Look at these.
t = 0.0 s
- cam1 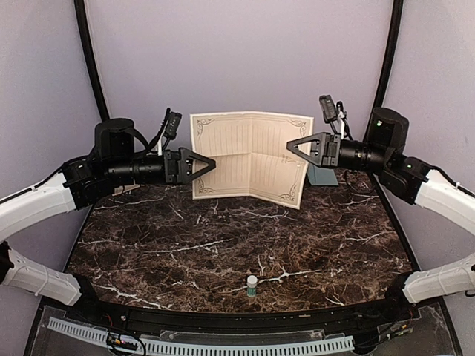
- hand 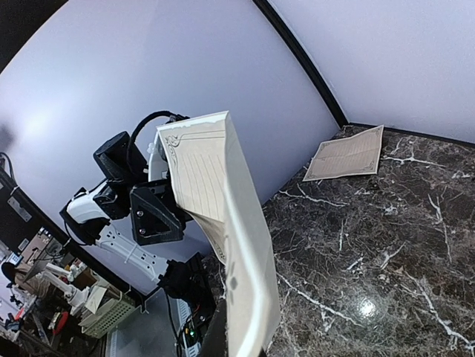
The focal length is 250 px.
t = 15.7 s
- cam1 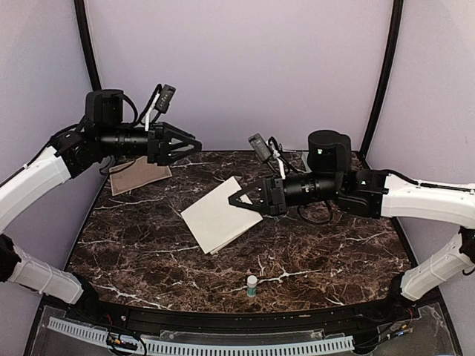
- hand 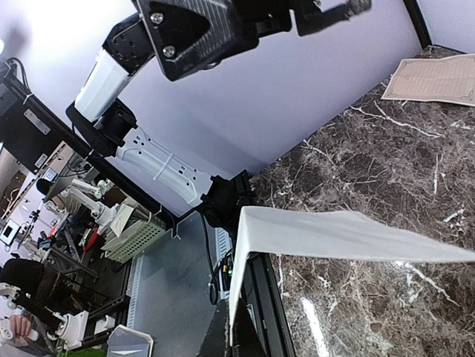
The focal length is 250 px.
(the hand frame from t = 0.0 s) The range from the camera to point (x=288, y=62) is 31.3 in.
